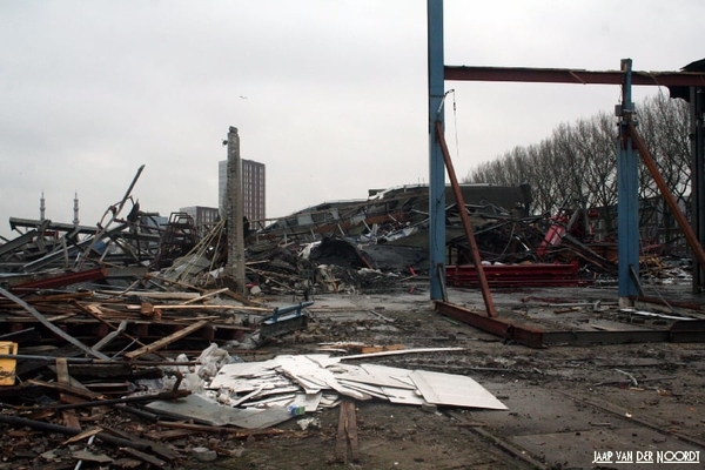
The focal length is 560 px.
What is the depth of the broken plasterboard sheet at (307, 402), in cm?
492.2
